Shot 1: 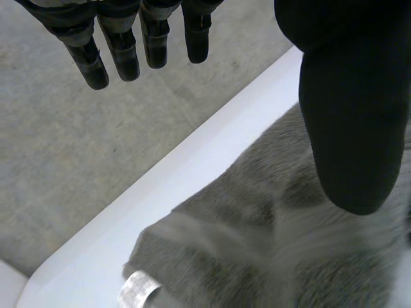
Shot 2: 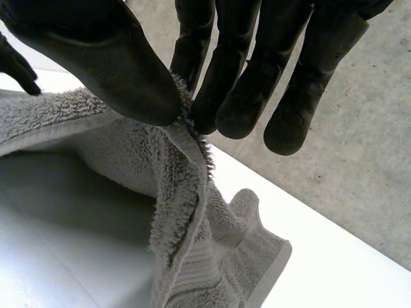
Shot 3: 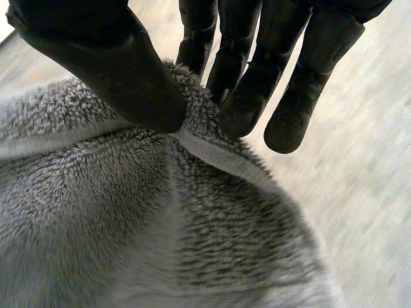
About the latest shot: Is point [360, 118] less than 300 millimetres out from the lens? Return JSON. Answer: {"result": false}
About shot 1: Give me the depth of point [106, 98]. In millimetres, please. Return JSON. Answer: {"result_mm": 628}
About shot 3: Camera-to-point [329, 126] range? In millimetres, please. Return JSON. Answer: {"result_mm": 572}
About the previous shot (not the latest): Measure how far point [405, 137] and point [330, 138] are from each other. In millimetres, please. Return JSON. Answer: {"result_mm": 142}
